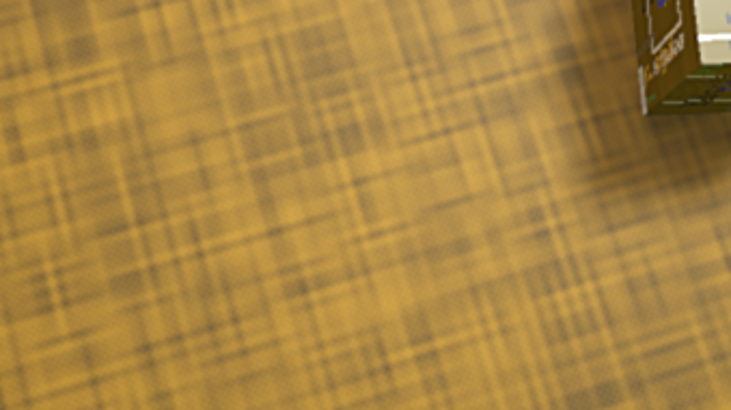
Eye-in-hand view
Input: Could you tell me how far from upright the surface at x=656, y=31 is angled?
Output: 0 deg
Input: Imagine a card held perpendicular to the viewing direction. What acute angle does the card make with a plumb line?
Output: 81 deg
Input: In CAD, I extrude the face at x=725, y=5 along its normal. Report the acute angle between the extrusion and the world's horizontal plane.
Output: 90 deg
